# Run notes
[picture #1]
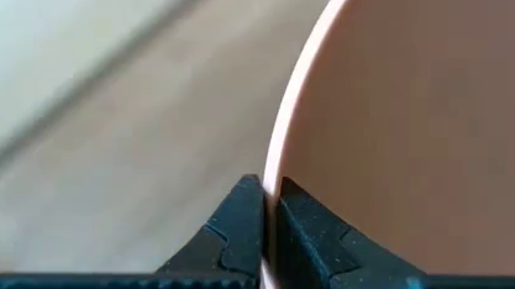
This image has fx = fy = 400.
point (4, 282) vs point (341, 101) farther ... point (341, 101)
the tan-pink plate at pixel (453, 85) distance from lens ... 4.8 inches
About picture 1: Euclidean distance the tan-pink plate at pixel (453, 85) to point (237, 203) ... 3.1 inches
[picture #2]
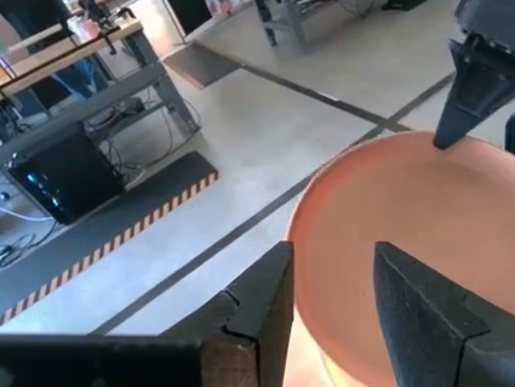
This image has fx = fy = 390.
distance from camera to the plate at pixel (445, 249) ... 10.1 inches
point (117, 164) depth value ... 113.2 inches
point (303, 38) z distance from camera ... 137.4 inches
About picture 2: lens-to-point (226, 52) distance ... 165.2 inches
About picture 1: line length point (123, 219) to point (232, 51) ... 5.7 inches
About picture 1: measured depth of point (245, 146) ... 11.2 inches
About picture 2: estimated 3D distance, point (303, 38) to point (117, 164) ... 76.1 inches
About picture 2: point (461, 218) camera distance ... 10.3 inches
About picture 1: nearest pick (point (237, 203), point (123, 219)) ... point (237, 203)
